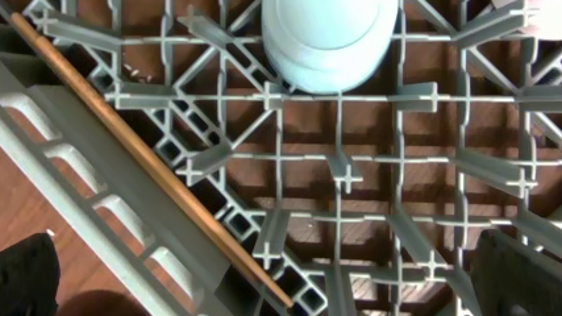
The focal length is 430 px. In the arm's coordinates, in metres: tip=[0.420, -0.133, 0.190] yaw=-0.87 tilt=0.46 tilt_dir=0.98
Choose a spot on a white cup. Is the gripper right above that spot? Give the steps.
White cup: at (331, 0)
Spot straight below the gripper: (296, 168)
Error right in the image ≈ 0.019 m
Error up in the image ≈ 0.082 m
Image right, in the arm's axes = (cos(yaw), sin(yaw)) = (cos(-0.87), sin(-0.87)) = (0.645, -0.764)
Image up, in the arm's axes = (-sin(yaw), cos(yaw)) = (0.764, 0.645)
Move = error right × image right + error up × image up = 0.019 × (0.645, -0.764) + 0.082 × (0.764, 0.645) = (0.075, 0.038) m
Target = tip + move = (0.420, -0.133) + (0.075, 0.038) = (0.495, -0.095) m
Length of the move = √(0.075² + 0.038²) = 0.084 m
Lined up (within 0.02 m)? 0.084 ≥ 0.02, so no
